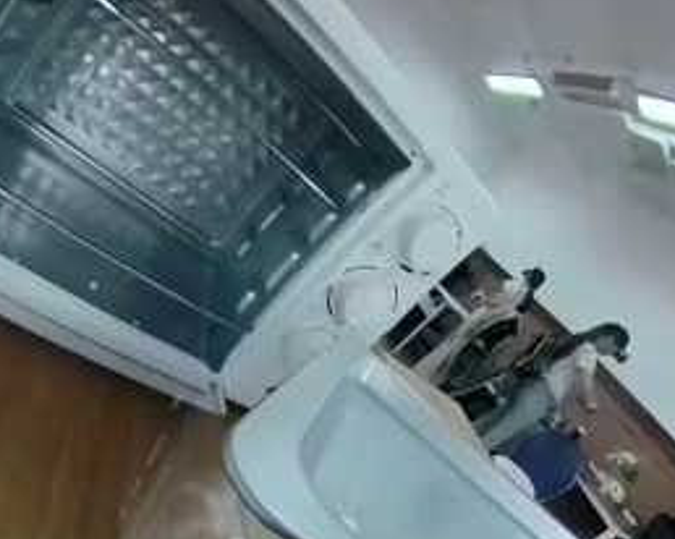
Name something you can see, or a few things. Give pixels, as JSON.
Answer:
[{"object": "tray", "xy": [417, 511]}, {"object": "wire rack", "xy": [137, 82]}]

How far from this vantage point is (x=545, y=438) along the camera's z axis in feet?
6.653

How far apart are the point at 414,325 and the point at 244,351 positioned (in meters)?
3.570

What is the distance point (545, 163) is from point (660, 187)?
2.062 metres

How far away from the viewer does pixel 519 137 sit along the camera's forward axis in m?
5.652

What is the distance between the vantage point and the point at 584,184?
14.211 feet

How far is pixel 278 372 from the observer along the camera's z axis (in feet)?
1.024

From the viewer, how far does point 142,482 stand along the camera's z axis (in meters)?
0.226

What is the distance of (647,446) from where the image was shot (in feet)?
6.944

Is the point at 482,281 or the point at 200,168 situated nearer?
the point at 200,168

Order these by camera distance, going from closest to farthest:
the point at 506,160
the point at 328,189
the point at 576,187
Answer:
the point at 328,189 → the point at 576,187 → the point at 506,160

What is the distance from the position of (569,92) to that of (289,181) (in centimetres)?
362.0

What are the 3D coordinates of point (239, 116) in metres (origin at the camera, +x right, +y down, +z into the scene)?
(-0.110, -0.166, 0.467)

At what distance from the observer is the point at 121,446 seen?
0.241 meters

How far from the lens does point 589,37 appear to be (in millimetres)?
3272

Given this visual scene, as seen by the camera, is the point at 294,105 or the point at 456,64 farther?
the point at 456,64

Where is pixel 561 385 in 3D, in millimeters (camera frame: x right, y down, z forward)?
(1396, 693, 2177)

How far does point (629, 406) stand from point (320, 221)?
324.4 cm
